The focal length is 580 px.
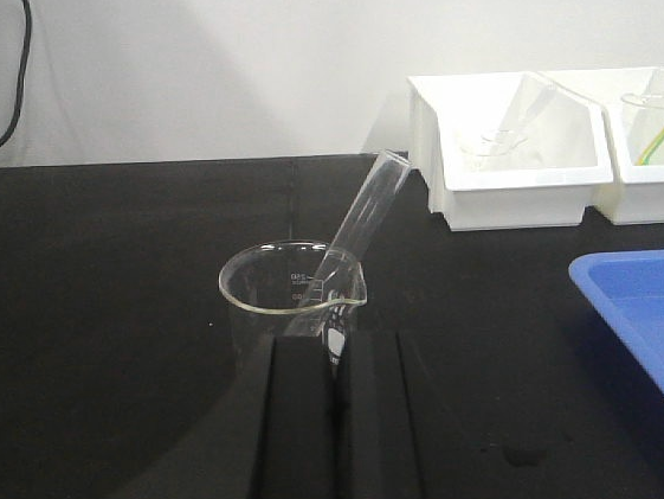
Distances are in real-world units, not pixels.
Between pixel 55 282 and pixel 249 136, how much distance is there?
360mm

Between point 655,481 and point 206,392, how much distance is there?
259 mm

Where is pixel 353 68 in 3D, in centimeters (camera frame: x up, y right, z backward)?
(23.8, 2.9, -75.7)

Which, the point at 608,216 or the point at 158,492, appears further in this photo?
the point at 608,216

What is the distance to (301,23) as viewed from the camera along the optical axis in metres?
0.730

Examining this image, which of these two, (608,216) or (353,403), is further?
(608,216)

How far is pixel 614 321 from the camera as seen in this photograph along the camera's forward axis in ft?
1.252

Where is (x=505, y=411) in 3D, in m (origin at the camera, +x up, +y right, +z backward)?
(-0.097, 0.105, -0.357)

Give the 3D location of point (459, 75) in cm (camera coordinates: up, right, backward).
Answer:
(21.4, 15.7, -70.9)

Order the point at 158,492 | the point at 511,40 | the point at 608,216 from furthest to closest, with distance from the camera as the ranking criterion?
the point at 511,40
the point at 608,216
the point at 158,492

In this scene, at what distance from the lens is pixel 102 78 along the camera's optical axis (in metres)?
0.752

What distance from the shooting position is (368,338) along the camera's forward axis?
106 millimetres

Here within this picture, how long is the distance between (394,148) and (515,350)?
455mm

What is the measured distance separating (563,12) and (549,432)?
0.591 metres

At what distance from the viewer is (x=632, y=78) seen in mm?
712

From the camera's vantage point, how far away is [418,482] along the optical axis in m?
0.074

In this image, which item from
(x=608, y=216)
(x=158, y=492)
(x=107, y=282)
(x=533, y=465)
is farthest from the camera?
(x=608, y=216)

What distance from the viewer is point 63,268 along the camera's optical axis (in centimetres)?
53.7

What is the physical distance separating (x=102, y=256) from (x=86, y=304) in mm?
85

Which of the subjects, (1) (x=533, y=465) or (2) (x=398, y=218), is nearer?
(1) (x=533, y=465)

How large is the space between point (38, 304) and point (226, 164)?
35.7 cm

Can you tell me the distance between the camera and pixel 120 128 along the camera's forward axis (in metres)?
0.782

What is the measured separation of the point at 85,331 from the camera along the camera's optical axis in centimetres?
44.7
